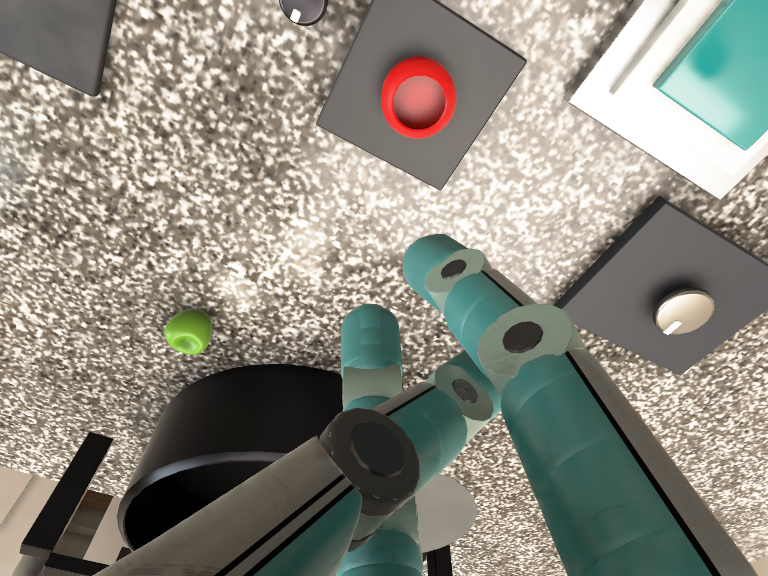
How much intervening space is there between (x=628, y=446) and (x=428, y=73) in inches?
14.02

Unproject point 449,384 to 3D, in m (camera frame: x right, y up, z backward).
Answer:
(0.015, -0.022, -0.107)

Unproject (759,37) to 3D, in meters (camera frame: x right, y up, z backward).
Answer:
(0.276, 0.184, -0.352)

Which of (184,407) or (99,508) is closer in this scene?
(184,407)

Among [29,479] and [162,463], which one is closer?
[162,463]

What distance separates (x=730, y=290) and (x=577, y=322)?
161 millimetres

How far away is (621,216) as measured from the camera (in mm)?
487

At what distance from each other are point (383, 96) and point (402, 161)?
69 millimetres

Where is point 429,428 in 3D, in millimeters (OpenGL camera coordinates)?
(9, -27, -92)

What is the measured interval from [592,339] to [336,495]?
1.904 feet

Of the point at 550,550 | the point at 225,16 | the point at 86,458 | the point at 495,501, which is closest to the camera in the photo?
the point at 225,16

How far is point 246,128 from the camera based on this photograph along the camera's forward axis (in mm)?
437

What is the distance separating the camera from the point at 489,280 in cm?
10.4

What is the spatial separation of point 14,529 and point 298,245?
5.346 feet

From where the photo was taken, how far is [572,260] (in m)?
0.519

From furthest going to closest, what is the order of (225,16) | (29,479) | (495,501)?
(29,479)
(495,501)
(225,16)

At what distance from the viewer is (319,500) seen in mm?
67

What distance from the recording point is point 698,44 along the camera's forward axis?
13.98 inches

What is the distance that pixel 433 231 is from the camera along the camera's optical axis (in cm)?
49.9

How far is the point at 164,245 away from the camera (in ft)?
1.679

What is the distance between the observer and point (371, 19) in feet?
1.211

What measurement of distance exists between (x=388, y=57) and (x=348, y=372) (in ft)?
1.075

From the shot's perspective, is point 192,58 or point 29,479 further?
point 29,479
